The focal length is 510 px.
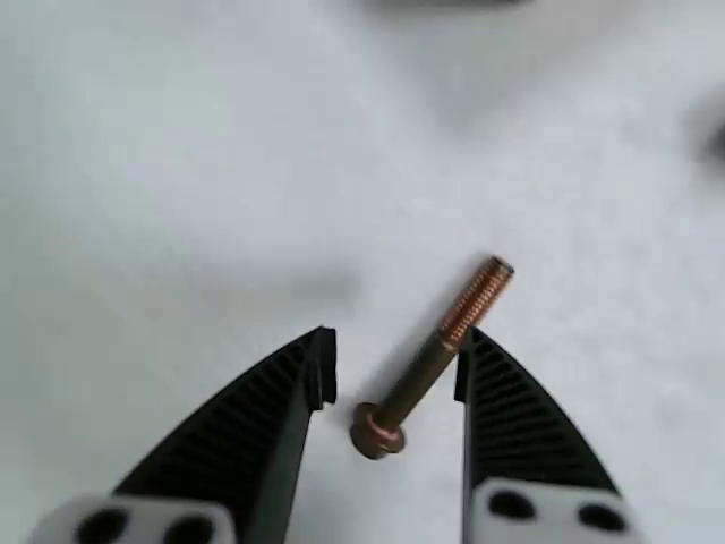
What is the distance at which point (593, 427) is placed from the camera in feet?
0.567

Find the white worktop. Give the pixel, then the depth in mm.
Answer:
[171,169], 156 mm

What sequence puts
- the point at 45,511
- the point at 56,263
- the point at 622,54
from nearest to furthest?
the point at 622,54 < the point at 56,263 < the point at 45,511

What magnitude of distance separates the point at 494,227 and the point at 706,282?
6.6 cm

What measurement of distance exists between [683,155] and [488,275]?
62 millimetres

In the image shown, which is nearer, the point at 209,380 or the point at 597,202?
the point at 597,202

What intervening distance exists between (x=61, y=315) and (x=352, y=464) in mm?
113

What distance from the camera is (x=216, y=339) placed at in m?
0.173

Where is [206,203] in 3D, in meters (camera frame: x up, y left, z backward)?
(0.021, 0.048, -0.158)

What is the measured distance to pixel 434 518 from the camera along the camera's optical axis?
19.1cm

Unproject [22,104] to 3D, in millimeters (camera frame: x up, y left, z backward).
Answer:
(50, 102, -153)

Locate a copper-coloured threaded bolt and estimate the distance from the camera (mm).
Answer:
(437, 354), 164 mm

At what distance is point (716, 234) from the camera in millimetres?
149

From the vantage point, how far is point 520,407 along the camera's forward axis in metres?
0.099

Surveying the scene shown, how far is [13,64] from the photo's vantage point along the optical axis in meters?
0.149

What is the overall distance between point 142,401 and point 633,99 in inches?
7.24

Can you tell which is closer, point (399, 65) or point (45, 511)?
point (399, 65)

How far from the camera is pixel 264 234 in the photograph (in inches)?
6.28

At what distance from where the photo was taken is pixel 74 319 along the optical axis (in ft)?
0.574
